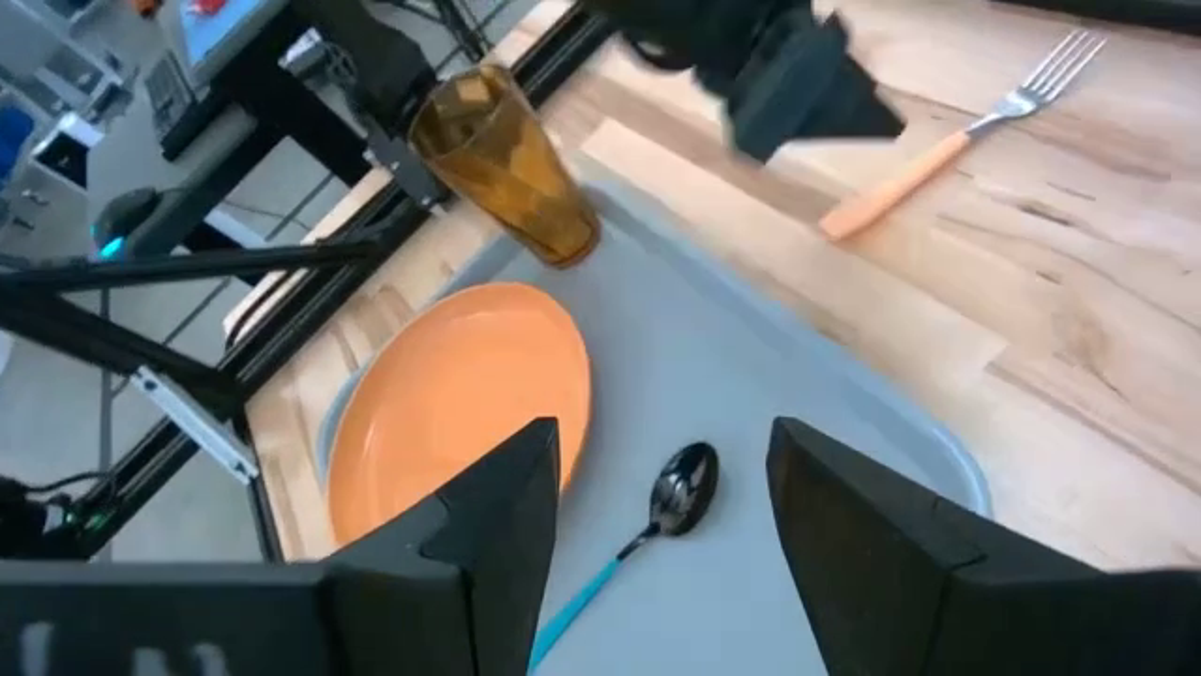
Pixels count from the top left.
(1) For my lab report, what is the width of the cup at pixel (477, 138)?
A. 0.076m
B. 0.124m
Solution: A
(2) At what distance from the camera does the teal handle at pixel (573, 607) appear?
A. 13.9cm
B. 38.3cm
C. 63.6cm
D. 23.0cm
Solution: B
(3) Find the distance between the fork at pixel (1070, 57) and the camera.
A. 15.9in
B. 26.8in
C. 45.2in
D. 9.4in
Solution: A
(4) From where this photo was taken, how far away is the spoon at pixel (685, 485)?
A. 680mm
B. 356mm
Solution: B
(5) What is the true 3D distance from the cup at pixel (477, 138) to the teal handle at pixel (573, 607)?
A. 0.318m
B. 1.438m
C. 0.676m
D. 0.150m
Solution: A
